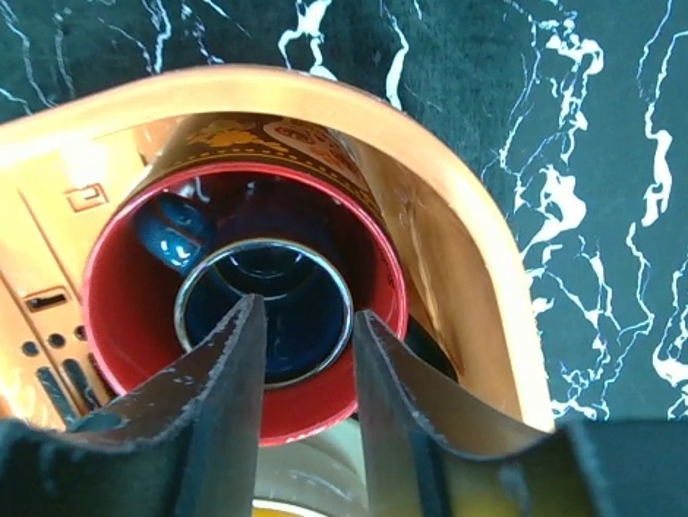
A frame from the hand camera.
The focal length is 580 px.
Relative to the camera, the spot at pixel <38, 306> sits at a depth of 12 inches.
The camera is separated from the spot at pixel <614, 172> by 12 inches.
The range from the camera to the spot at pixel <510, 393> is 7 inches.
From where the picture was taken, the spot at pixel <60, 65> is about 11 inches away.
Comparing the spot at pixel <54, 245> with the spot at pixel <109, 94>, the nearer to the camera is the spot at pixel <109, 94>.
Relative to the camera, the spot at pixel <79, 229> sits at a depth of 11 inches.
